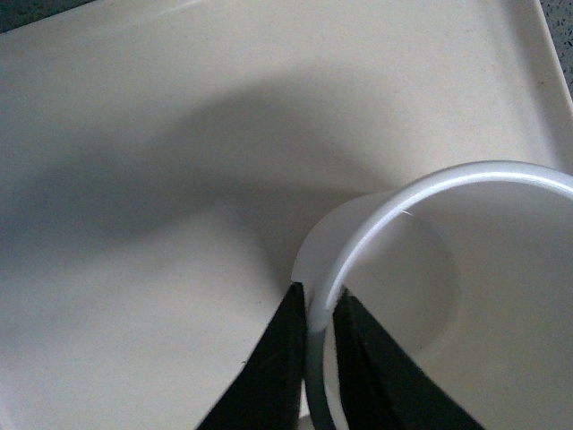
[INFO] distance camera to the surface at (x=166, y=131): 15.4 centimetres
[INFO] the surface at (x=461, y=408) camera distance: 6.0 centimetres
[INFO] lens-to-surface at (x=44, y=78) distance: 15.0 centimetres
[INFO] the surface at (x=192, y=339) depth from viewpoint: 15.5 centimetres
[INFO] range to the surface at (x=328, y=86): 16.0 centimetres
[INFO] camera depth of the surface at (x=46, y=217): 15.1 centimetres
